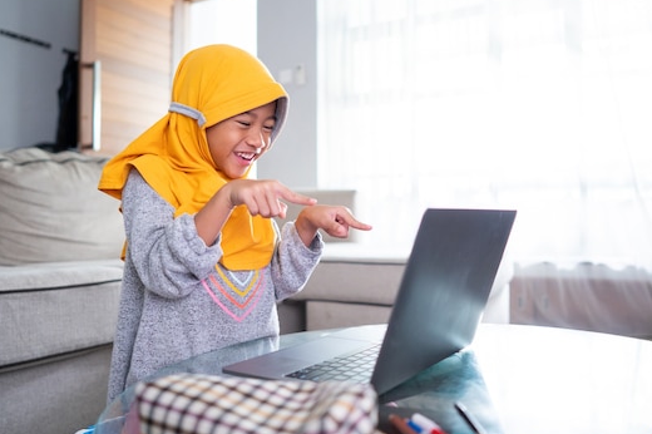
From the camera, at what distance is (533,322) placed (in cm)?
270

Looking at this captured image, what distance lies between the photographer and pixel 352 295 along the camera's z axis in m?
1.84

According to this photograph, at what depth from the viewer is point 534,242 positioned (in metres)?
2.67

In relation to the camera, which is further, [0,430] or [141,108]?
[141,108]

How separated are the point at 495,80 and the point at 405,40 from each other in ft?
1.98

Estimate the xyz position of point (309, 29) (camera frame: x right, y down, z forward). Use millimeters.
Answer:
(-109, -1224, 3449)

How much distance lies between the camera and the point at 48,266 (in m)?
1.65

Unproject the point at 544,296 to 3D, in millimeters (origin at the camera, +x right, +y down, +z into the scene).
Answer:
(1105, 402, 2652)

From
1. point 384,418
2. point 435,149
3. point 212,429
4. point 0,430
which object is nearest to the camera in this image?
point 212,429

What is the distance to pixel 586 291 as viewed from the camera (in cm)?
254

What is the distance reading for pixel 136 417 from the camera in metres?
0.34

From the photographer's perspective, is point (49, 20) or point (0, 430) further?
point (49, 20)

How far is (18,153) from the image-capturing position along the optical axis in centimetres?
203

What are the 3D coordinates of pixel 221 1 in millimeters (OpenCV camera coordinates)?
(-858, -1769, 4372)

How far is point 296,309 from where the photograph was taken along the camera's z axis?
205 centimetres

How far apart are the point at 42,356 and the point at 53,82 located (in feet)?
10.2

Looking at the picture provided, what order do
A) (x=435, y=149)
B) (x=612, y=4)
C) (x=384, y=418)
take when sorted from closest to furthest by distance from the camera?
(x=384, y=418), (x=612, y=4), (x=435, y=149)

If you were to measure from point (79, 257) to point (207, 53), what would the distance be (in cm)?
133

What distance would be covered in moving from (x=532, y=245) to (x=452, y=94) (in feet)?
3.04

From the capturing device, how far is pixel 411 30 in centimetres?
304

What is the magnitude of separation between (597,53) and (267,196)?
2.45 meters

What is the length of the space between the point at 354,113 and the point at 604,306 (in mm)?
1743

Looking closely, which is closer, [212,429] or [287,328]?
[212,429]
